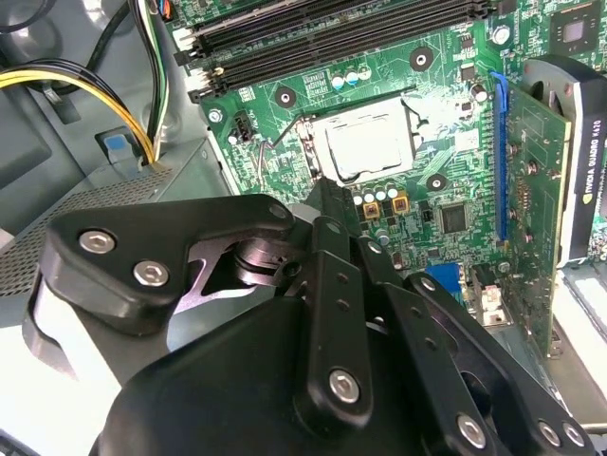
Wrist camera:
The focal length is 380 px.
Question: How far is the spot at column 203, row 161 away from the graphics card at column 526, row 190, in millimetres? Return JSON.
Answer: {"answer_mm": 180}

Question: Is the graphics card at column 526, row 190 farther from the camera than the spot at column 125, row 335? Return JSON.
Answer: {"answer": true}

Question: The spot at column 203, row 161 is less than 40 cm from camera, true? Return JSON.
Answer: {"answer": true}

